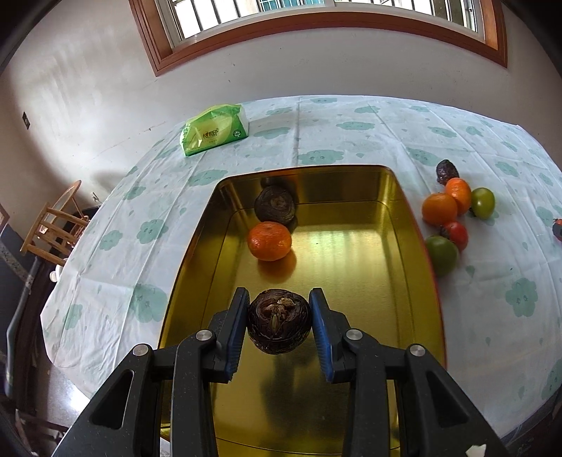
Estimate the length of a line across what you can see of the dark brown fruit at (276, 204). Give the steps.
Physical span ≈ 4.0 cm
Endpoints: (255, 201), (294, 207)
Span in pixels = √((294 − 255)² + (207 − 201)²) = 39 px
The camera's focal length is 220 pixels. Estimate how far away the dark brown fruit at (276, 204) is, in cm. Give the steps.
Distance from the camera = focal length × physical span / span in pixels = 220 × 4.0 / 39 = 22.6 cm
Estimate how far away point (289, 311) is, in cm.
10.3
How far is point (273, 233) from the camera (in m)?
0.182
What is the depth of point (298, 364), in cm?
13.9
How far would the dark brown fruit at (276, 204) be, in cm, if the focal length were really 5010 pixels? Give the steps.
Distance from the camera = focal length × physical span / span in pixels = 5010 × 4.0 / 39 = 513.8 cm
